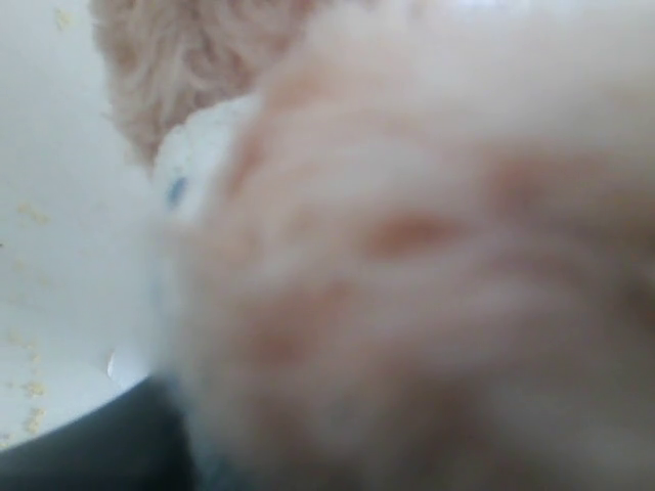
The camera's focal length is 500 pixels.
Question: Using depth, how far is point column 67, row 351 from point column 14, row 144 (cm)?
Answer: Just about 8.6 cm.

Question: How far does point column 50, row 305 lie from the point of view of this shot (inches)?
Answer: Around 8.1 in.

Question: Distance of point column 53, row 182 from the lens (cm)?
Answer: Maybe 21.8 cm.

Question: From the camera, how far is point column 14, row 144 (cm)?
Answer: Around 20.3 cm.

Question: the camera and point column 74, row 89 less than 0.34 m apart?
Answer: yes

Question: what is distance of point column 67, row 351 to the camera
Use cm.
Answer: Approximately 20.9 cm.

